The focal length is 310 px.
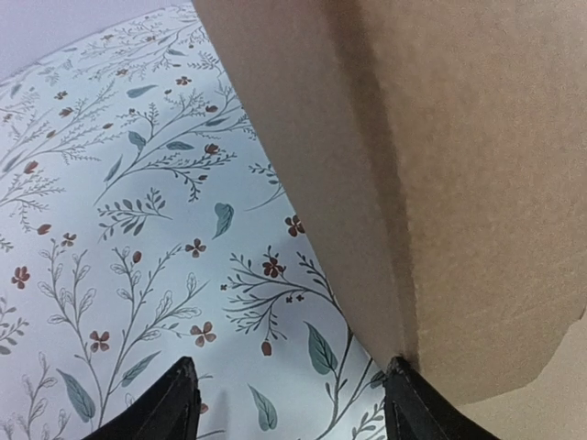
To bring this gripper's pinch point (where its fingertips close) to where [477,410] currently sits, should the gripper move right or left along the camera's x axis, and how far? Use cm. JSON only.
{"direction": "right", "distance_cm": 11.4}

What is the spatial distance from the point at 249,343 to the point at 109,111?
242 millimetres

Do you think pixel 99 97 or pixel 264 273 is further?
pixel 99 97

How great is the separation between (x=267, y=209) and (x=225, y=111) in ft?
0.372

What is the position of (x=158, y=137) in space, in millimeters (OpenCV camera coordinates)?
(-110, -65, 239)

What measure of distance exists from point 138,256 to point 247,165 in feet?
0.340

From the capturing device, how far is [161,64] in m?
0.304

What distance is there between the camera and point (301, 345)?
0.540 ft

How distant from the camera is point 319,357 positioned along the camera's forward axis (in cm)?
16.2

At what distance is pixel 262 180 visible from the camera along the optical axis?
0.228 m

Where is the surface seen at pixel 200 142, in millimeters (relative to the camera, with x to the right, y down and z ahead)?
(-73, -59, 241)

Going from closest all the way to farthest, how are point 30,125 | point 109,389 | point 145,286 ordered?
1. point 109,389
2. point 145,286
3. point 30,125

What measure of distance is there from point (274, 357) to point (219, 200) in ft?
0.363

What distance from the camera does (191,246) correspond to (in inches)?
7.45

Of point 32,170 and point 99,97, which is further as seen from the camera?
point 99,97

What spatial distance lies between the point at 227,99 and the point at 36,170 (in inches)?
7.36

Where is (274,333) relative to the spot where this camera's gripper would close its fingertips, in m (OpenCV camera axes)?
(-0.009, 0.013, 0.074)

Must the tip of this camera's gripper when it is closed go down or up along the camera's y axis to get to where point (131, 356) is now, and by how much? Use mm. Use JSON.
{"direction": "down", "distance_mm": 25}

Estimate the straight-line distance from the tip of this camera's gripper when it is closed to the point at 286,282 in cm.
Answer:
9.3

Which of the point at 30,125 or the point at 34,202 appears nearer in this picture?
the point at 34,202

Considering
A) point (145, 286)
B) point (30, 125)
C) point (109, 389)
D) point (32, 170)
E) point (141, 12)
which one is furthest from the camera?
point (141, 12)

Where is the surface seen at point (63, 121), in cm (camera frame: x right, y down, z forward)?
(-21.9, -9.0, 23.8)

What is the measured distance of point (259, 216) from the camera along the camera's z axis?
20.9 centimetres

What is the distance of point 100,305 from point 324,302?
13.5cm

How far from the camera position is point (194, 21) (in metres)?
0.382

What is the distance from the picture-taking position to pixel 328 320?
0.175m

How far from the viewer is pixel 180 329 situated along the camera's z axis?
159mm
